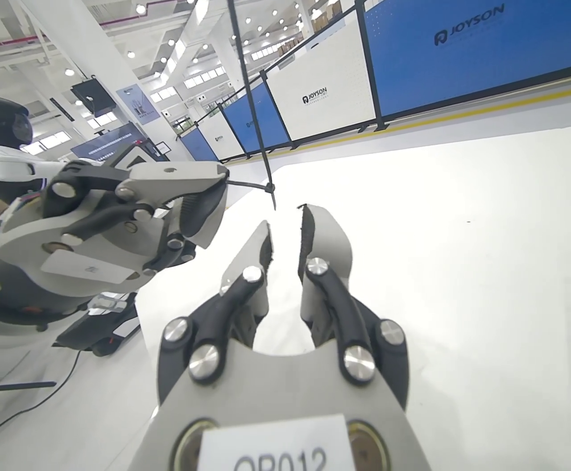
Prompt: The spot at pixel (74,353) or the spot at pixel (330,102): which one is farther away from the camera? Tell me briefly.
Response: Probably the spot at pixel (330,102).

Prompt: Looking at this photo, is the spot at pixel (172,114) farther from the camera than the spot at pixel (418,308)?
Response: Yes

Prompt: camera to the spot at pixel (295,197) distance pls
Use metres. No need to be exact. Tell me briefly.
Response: About 0.5 metres.

